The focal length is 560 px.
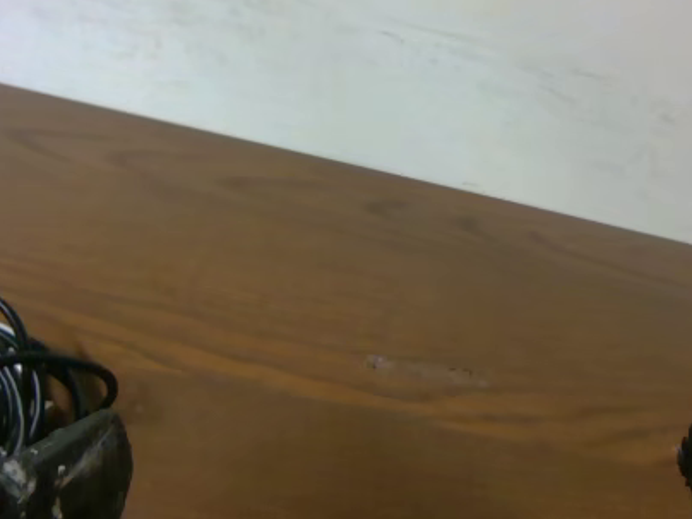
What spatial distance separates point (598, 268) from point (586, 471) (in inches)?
10.52

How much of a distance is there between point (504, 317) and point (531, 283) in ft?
0.226

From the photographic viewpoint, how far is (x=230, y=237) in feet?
1.483

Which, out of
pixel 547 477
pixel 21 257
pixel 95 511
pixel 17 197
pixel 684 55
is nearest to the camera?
pixel 95 511

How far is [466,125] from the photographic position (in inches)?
22.97

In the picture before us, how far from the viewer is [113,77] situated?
0.601 metres

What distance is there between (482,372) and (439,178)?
299 mm

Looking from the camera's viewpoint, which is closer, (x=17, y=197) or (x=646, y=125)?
(x=17, y=197)

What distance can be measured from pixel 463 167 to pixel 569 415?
0.329 metres

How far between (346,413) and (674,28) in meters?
0.486

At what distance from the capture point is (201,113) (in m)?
0.609

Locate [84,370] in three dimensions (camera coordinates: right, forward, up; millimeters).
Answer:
(-128, 287, -55)

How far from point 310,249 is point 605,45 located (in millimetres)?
356

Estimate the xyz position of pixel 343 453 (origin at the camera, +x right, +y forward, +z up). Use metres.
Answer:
(-0.001, 0.295, -0.103)

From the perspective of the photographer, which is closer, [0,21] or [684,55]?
[684,55]

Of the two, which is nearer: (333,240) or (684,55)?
(333,240)

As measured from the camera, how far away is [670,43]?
1.701 ft

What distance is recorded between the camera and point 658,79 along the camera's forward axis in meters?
0.537

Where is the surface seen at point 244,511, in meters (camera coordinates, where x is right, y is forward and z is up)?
(-0.046, 0.259, -0.116)

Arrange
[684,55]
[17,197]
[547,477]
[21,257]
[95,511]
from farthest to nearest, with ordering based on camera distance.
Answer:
[684,55], [17,197], [21,257], [547,477], [95,511]

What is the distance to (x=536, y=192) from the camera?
61.2cm

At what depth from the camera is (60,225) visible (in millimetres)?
424

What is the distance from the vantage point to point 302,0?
540 millimetres
